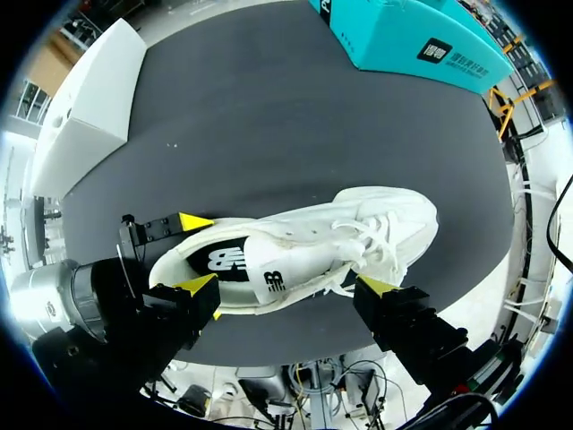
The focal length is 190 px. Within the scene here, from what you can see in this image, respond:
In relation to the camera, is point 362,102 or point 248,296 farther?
point 362,102

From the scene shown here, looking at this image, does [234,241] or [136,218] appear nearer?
[234,241]

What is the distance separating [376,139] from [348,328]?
257mm

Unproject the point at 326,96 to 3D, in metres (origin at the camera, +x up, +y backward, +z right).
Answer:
(0.155, -0.221, 0.054)

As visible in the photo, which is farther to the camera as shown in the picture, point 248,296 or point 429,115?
point 429,115

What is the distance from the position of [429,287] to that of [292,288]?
236mm

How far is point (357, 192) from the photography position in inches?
8.07

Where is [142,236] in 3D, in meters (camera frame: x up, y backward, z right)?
(-0.027, -0.152, -0.148)

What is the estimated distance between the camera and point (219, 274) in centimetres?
18.6

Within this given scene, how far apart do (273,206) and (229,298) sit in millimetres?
113

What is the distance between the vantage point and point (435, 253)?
0.210 meters

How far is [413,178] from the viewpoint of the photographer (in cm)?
21.4

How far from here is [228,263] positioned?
18.0 cm

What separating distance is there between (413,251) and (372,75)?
26.0cm

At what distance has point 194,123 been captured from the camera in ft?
0.743

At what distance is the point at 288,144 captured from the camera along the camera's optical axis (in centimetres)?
22.1

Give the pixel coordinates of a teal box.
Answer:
(403,41)

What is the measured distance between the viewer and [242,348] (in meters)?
0.218
